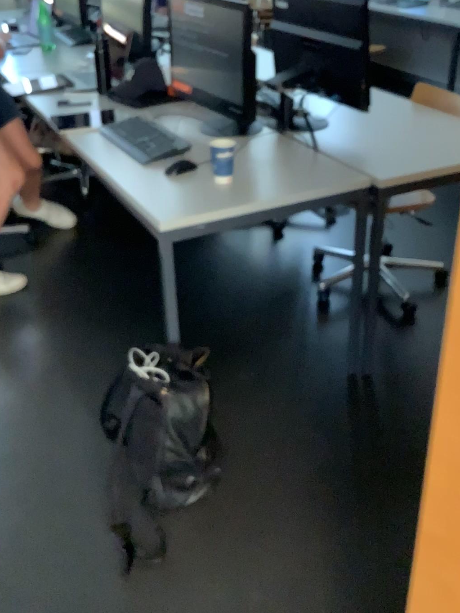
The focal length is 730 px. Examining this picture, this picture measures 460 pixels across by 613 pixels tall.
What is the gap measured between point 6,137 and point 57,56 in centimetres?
120

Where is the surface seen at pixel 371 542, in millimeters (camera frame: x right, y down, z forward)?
(372, 619, 1943)

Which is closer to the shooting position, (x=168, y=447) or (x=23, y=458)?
(x=168, y=447)

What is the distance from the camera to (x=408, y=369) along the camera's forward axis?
101 inches

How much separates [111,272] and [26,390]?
0.91 meters

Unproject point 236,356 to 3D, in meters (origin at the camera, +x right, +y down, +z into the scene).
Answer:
(0.02, 0.18, 2.71)

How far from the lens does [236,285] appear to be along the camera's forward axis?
3.18 meters

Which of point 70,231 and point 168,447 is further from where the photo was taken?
point 70,231

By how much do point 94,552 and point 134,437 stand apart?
306 millimetres

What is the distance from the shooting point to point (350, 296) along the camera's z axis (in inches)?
98.7

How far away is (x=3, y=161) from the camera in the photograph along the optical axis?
288 centimetres

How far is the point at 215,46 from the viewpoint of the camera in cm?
260

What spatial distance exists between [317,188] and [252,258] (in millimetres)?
1205

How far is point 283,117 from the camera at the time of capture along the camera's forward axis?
2645 mm

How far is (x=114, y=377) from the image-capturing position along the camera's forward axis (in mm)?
2145

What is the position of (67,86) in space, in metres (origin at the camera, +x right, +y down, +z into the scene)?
(-0.75, -1.02, 3.34)

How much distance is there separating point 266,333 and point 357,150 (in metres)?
0.79

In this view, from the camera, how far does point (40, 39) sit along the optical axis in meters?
3.96

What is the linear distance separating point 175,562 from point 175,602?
0.12 m

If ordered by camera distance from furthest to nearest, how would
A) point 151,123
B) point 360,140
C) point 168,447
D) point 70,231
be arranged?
1. point 70,231
2. point 151,123
3. point 360,140
4. point 168,447

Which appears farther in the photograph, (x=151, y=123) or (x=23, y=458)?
(x=151, y=123)

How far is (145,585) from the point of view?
1834 millimetres

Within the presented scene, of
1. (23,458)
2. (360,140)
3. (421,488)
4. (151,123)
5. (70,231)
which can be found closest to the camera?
(421,488)
